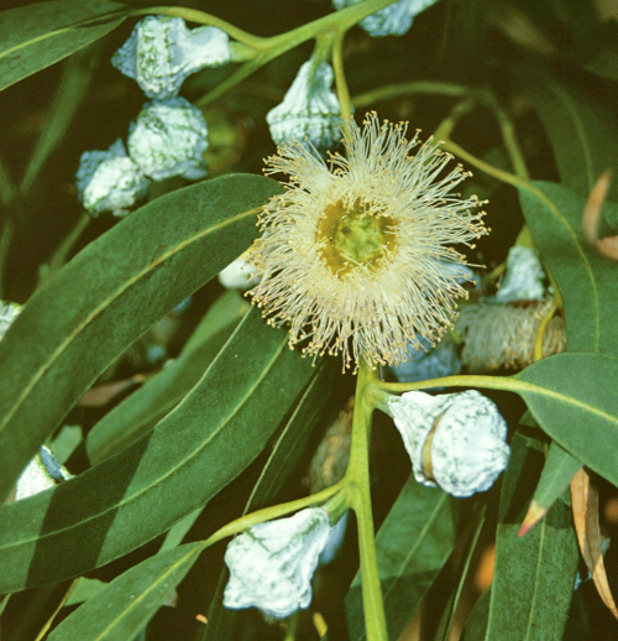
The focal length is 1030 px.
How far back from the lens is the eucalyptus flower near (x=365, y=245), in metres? 0.208
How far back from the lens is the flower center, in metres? 0.208
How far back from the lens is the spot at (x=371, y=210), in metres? 0.204
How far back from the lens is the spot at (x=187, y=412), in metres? 0.185
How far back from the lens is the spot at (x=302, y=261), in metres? 0.203
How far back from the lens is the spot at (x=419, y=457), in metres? 0.172
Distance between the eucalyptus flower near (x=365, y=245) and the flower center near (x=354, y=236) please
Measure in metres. 0.003
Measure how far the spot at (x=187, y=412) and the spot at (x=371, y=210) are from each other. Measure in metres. 0.055
